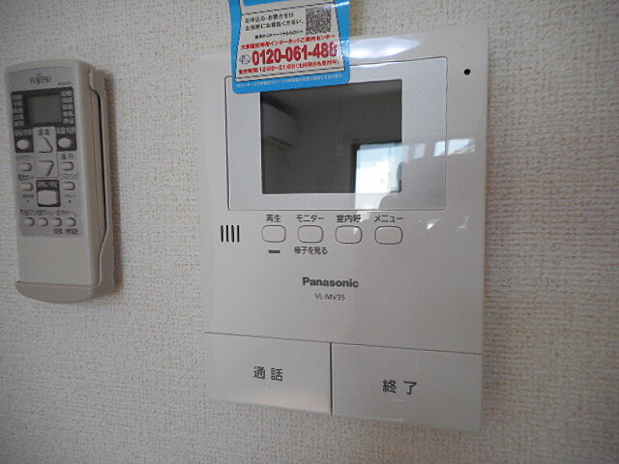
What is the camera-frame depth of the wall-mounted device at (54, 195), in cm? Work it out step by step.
Opposite edges: (55, 59), (67, 303)
Real span parallel to the image plane ≈ 14.6 cm
Span in pixels = √((67 − 55)² + (303 − 59)²) = 244 px
Focal length ≈ 450 px
Distance from the camera = focal length × real span / span in pixels = 450 × 14.6 / 244 = 26.9 cm
